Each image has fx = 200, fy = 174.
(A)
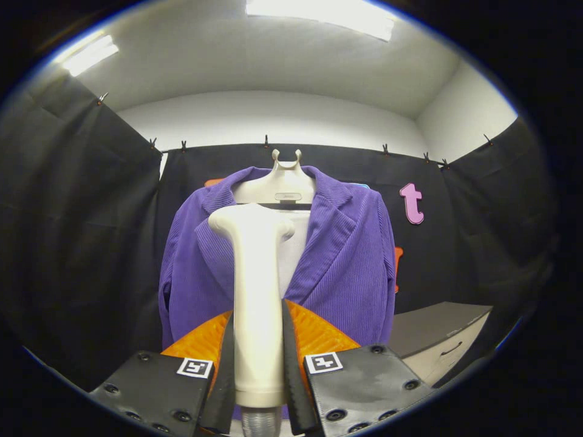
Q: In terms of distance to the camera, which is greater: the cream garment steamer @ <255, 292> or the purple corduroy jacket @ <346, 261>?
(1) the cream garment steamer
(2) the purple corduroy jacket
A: (2)
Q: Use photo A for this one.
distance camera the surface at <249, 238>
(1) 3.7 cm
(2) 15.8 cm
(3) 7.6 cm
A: (2)
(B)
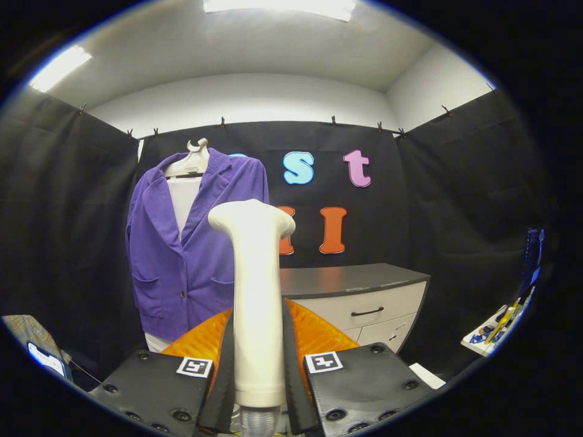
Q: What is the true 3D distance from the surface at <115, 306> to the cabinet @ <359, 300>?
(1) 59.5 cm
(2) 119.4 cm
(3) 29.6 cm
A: (2)
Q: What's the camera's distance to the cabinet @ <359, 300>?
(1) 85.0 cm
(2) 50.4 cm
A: (2)
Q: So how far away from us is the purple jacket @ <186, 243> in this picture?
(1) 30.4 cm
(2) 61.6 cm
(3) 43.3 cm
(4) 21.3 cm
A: (3)
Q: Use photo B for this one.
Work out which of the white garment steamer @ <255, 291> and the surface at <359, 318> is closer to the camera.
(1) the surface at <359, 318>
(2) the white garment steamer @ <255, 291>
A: (2)
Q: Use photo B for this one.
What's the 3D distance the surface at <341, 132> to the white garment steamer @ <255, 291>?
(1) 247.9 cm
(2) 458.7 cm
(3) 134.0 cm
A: (3)
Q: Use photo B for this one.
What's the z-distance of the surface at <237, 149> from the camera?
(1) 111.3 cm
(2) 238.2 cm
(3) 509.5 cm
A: (1)
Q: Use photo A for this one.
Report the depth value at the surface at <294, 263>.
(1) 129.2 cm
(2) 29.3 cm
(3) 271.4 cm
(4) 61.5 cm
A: (2)
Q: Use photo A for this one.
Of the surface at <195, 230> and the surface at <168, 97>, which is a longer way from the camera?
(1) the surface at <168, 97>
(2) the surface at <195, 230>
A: (1)
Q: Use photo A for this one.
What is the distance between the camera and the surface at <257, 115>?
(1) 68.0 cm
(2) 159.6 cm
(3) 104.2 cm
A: (2)
